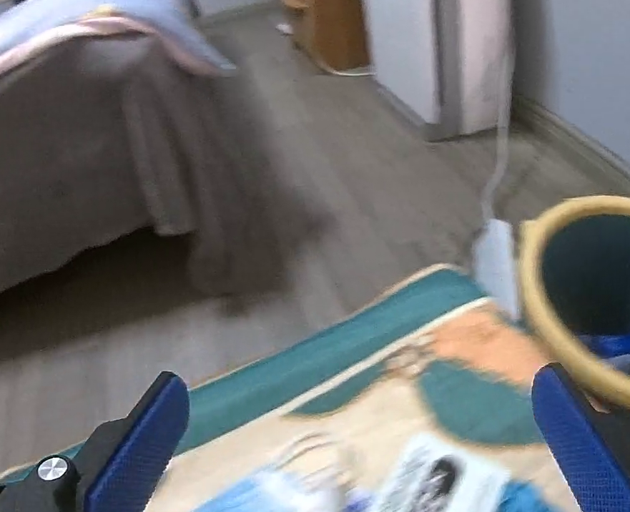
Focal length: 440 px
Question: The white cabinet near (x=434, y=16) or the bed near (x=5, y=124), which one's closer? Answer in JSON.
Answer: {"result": "bed"}

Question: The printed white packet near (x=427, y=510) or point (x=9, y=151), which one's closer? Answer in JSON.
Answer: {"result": "printed white packet near (x=427, y=510)"}

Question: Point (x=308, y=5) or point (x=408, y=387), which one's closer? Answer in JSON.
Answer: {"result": "point (x=408, y=387)"}

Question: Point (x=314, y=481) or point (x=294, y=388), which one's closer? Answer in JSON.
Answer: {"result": "point (x=314, y=481)"}

